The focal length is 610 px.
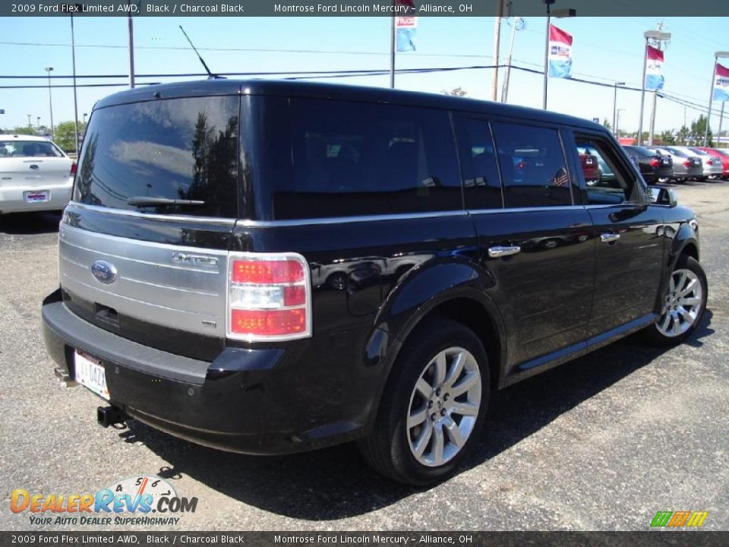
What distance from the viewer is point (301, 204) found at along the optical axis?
2420 mm

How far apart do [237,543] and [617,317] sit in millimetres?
3017

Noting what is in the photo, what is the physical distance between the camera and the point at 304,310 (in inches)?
92.0

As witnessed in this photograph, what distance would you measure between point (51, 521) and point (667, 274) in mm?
4499

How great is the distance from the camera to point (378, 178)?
2.74 meters

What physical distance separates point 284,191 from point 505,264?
1.38 m

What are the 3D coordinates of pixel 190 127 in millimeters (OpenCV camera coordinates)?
(-730, -615, 2570)

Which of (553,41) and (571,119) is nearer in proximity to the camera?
(571,119)

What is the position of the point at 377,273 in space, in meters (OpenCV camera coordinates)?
(0.06, 0.00, 2.59)

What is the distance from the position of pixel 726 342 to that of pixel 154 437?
190 inches

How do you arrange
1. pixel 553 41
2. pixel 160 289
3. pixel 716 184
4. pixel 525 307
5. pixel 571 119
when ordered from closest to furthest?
pixel 160 289 → pixel 525 307 → pixel 571 119 → pixel 553 41 → pixel 716 184

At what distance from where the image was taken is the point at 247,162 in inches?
93.0

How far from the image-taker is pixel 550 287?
3547 millimetres

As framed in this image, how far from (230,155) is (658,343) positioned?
13.9 ft

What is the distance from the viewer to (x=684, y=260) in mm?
5219

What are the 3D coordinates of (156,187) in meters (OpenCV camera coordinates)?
(-0.91, -0.38, 2.68)

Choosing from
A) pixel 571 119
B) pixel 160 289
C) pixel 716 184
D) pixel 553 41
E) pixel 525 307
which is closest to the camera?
pixel 160 289

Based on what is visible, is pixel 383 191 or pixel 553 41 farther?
pixel 553 41

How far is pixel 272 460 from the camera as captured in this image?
325 cm

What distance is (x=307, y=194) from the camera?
245cm

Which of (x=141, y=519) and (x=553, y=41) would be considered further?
(x=553, y=41)

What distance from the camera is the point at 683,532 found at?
2.69m

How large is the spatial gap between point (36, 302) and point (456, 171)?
4.88 m
